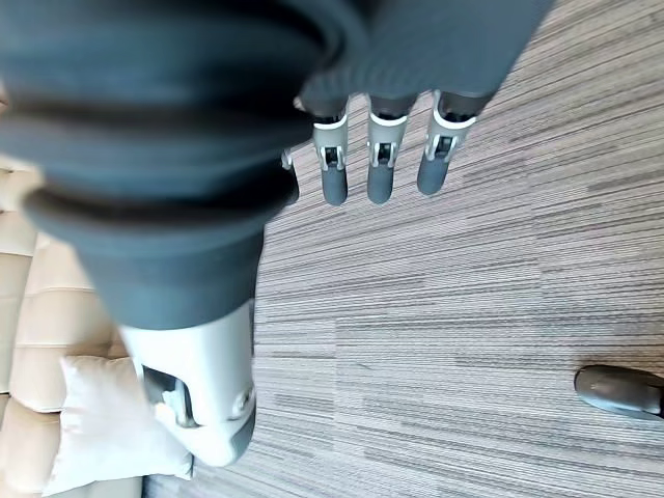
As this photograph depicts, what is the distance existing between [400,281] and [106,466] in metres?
1.006

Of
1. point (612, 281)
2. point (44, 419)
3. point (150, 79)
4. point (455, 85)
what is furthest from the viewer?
point (44, 419)

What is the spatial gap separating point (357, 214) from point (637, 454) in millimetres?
671

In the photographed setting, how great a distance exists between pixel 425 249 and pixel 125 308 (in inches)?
28.04

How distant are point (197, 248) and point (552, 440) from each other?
706 mm

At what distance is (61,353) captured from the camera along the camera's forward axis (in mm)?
1049

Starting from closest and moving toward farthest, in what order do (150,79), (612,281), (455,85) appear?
1. (150,79)
2. (455,85)
3. (612,281)

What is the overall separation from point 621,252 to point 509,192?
20.1 centimetres

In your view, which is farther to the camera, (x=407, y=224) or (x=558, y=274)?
(x=407, y=224)

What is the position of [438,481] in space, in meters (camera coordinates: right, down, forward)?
(0.234, 0.422, 0.642)

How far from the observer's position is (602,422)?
0.515 meters

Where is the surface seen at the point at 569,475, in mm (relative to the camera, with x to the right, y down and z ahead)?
(406, 340, 527)

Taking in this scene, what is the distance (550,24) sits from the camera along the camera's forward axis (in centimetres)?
63.8

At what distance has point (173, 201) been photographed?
0.053 meters

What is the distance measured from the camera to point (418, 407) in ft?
2.252

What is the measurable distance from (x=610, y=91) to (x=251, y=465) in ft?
3.813

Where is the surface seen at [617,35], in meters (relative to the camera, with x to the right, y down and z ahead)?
(0.532, -0.410, 0.567)

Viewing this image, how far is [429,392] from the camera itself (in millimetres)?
677

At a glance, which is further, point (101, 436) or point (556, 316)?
point (101, 436)

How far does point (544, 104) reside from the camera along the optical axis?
0.622 meters

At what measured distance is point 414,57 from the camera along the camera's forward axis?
0.205 feet

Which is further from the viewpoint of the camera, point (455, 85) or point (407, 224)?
point (407, 224)

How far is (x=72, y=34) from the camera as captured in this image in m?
0.038
